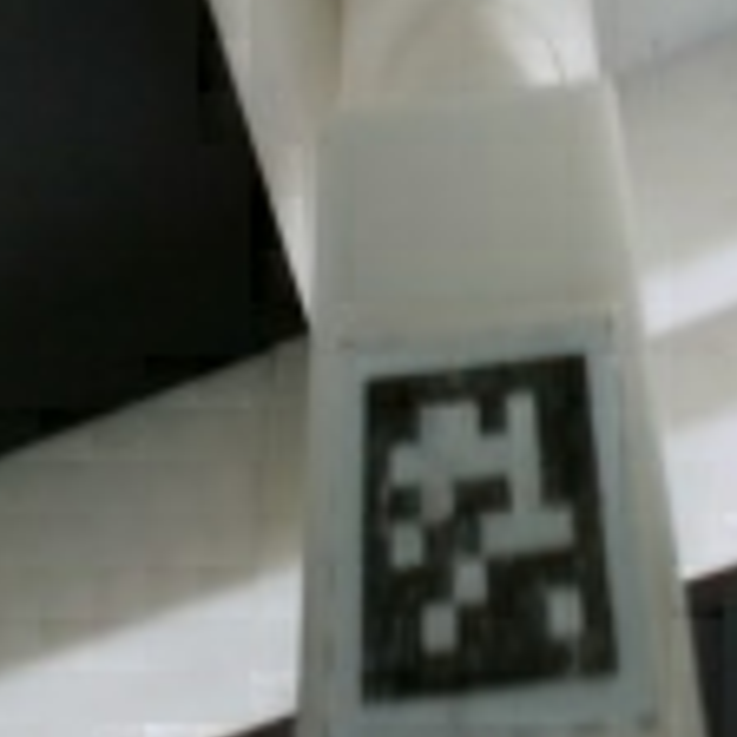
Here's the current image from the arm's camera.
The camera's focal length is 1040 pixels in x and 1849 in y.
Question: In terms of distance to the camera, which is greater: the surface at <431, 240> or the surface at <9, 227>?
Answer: surface at <9, 227>

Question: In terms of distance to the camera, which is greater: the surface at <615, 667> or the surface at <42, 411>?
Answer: surface at <42, 411>

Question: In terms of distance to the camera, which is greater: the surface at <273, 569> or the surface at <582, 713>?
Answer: surface at <273, 569>

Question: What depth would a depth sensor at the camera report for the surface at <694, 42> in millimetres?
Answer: 152

